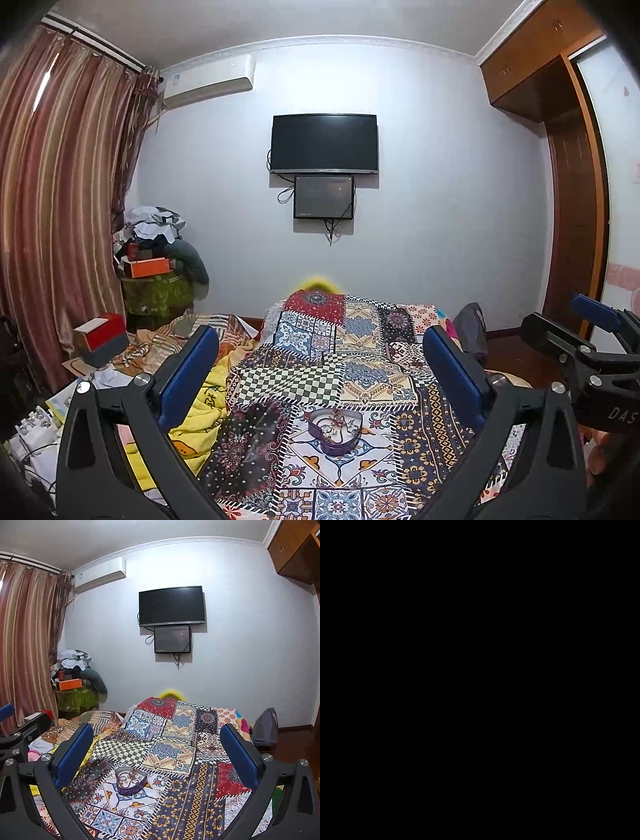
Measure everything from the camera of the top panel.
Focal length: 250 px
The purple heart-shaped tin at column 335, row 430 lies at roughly 14.1 inches from the camera.
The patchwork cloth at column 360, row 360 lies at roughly 25.5 inches from the camera.
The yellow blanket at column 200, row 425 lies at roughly 16.5 inches from the camera.
